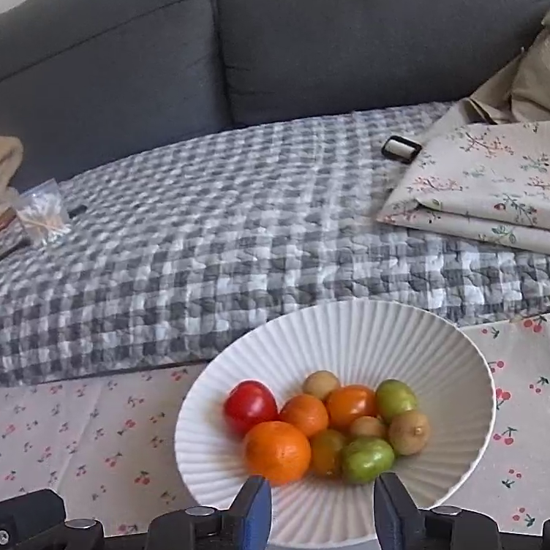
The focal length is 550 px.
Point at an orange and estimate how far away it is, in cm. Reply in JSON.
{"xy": [275, 446], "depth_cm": 33.0}
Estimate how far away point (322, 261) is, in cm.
47.8
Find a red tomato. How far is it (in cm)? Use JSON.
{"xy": [250, 404], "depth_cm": 36.5}
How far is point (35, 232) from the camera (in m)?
0.67
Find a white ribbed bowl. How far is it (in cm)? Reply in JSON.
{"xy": [368, 341], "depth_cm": 41.8}
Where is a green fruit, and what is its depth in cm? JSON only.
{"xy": [368, 456], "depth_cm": 32.5}
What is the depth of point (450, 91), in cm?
75.3
